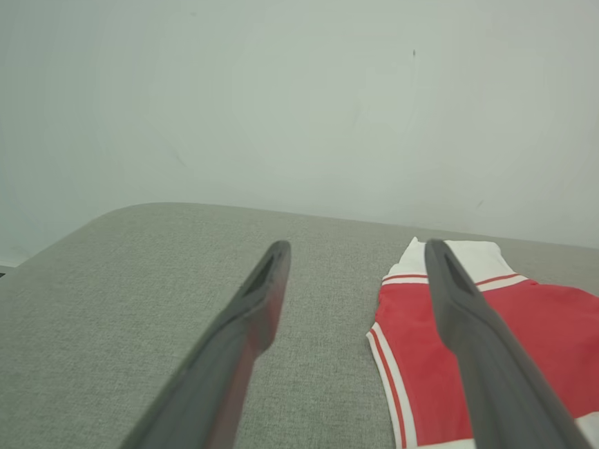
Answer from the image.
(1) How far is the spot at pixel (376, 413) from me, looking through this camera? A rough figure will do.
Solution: around 210 millimetres
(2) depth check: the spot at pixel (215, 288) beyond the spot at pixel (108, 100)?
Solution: no
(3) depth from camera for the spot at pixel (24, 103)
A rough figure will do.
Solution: around 689 millimetres
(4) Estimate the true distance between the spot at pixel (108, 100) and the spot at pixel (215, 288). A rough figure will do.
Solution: around 512 millimetres
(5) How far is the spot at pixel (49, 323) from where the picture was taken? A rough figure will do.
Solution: around 292 millimetres
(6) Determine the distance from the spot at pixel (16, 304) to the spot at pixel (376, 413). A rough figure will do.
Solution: around 316 millimetres
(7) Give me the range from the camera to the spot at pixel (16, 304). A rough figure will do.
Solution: around 316 millimetres
